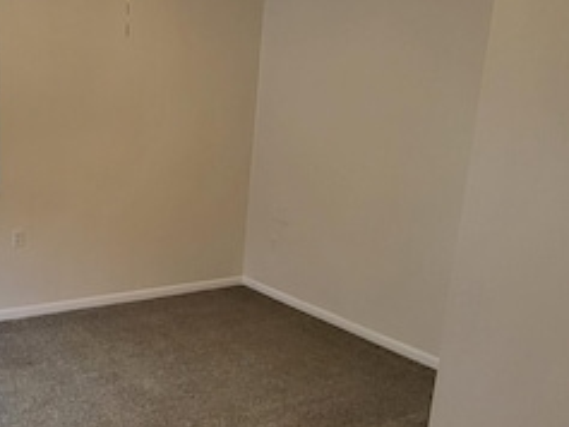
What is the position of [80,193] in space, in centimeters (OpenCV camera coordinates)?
(-133, -14, 379)

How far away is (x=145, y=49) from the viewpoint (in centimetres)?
393

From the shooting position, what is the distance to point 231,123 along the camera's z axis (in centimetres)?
452

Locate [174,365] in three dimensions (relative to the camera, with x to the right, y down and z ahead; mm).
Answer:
(-601, 824, 3197)

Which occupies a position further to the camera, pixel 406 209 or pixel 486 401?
pixel 406 209

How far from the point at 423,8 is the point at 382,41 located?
28cm

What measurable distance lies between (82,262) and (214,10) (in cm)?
193

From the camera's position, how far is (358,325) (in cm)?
404

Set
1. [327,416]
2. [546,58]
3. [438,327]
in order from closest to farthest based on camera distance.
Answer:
[546,58] → [327,416] → [438,327]

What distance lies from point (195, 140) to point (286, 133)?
64 centimetres

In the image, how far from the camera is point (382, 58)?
3818 millimetres

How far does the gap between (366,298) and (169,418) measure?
1711 mm

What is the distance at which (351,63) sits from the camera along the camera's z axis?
3.98 m

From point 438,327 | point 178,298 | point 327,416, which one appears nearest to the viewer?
point 327,416

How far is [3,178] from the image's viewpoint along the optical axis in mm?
3408

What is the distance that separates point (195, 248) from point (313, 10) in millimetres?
1798

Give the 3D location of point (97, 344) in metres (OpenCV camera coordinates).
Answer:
(-1.09, 0.76, 3.35)

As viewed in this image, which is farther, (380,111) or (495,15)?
(380,111)

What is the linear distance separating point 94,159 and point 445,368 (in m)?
2.76

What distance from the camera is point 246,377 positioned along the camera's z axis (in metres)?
3.16

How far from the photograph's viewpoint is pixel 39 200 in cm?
360

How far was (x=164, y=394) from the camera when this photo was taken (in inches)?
112

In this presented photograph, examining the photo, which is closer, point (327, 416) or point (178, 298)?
point (327, 416)
